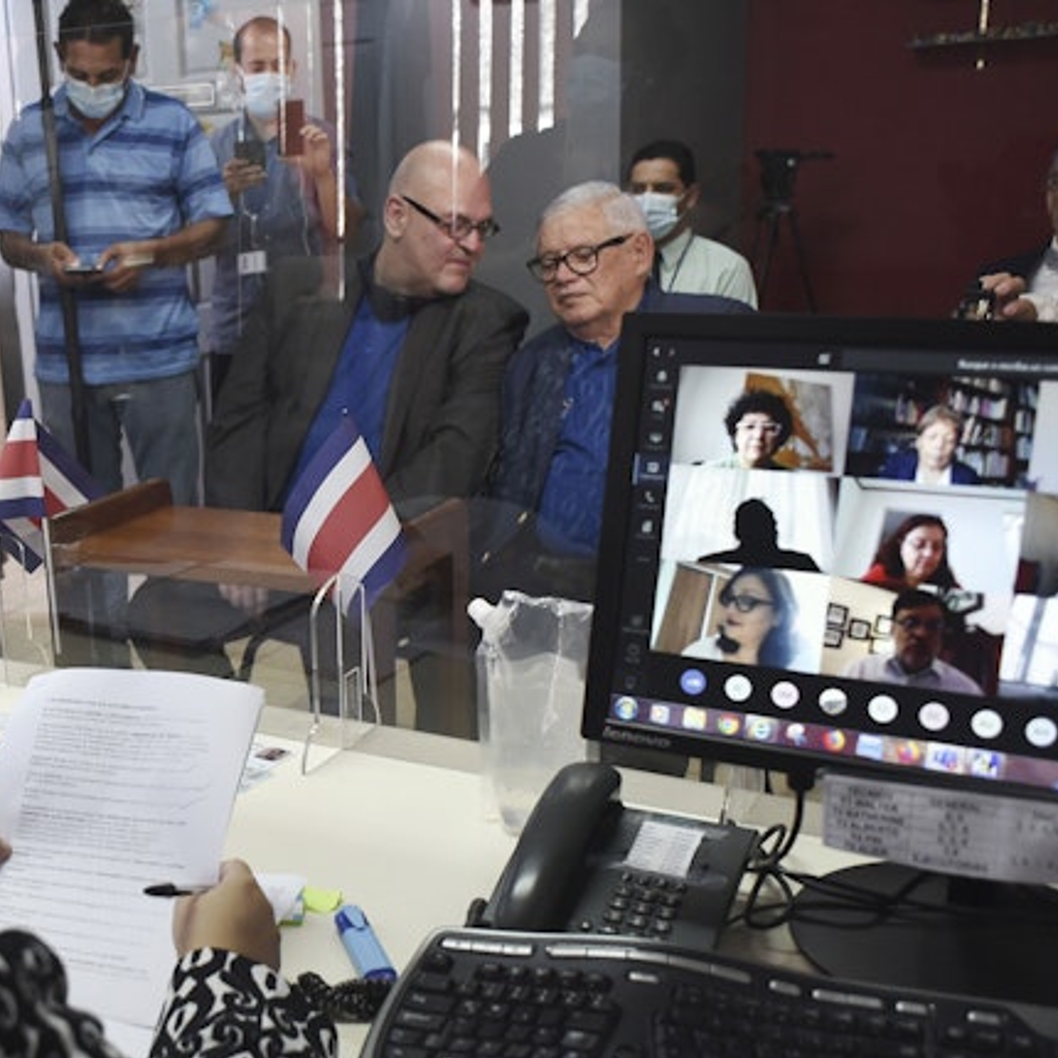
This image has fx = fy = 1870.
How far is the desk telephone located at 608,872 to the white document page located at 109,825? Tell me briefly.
Around 0.36 m.
